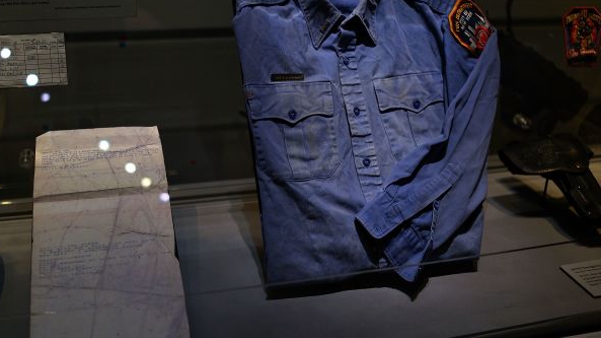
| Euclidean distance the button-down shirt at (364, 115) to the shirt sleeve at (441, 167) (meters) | 0.15 |
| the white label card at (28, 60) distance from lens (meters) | 1.55 |
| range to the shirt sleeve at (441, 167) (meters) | 1.40 |
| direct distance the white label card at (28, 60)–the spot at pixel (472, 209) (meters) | 0.79 |
